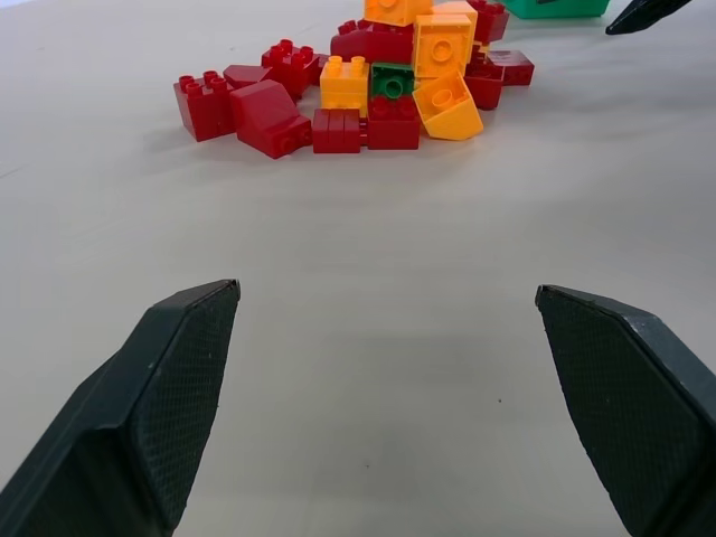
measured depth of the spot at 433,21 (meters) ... 0.231
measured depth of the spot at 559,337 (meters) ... 0.095
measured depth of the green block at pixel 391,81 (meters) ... 0.255
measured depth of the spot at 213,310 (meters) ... 0.086
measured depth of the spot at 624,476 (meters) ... 0.070
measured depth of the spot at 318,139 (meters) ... 0.241
